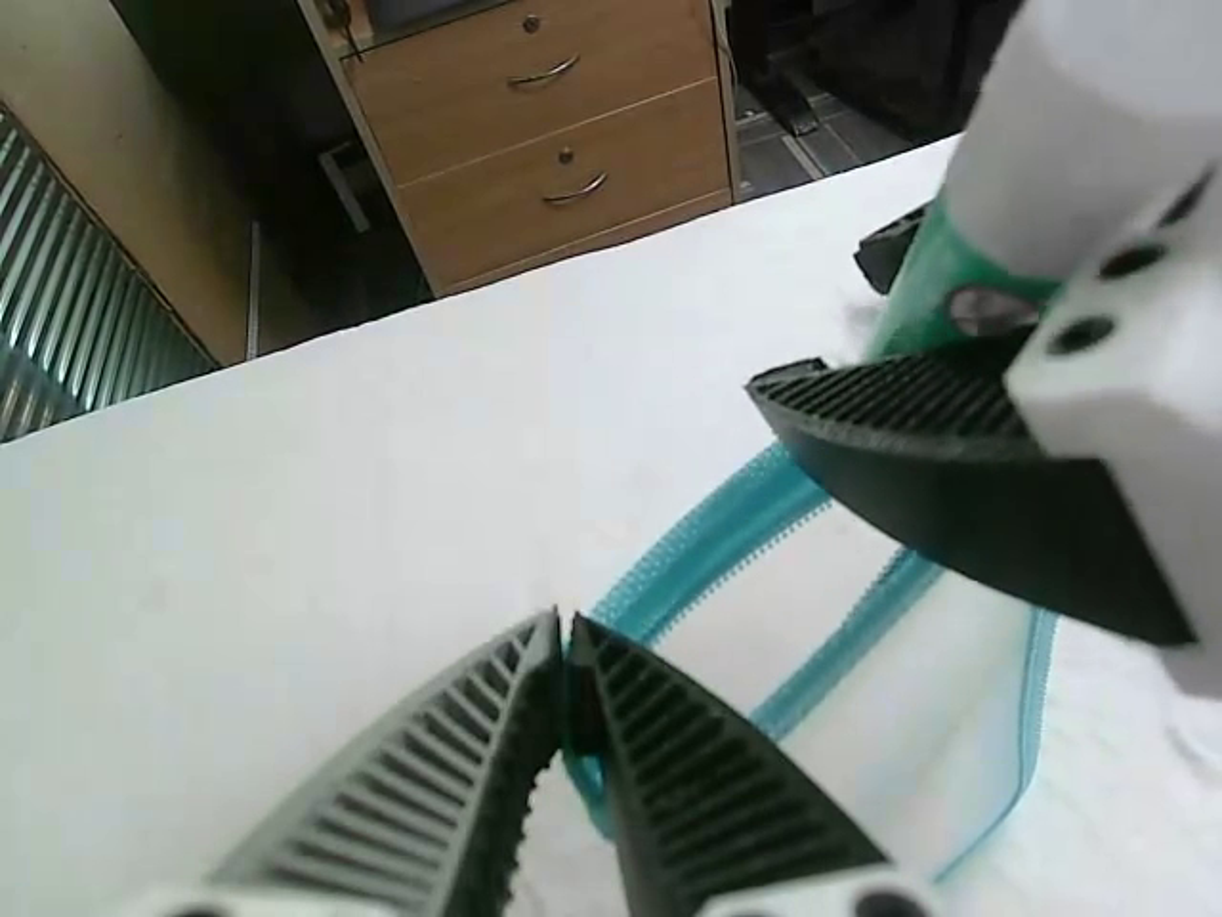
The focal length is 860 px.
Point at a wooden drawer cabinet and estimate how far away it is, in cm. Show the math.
Position in the image: (533, 132)
Edge pixels: (367, 147), (730, 147)
Apparent span = 730 − 367 = 363 px
Real span ≈ 68.4 cm
Distance from the camera = focal length × real span ÷ apparent span = 860 × 68.4 ÷ 363 = 162.0 cm
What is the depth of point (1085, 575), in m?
0.09
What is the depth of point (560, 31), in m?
1.45
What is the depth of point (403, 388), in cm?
60.0
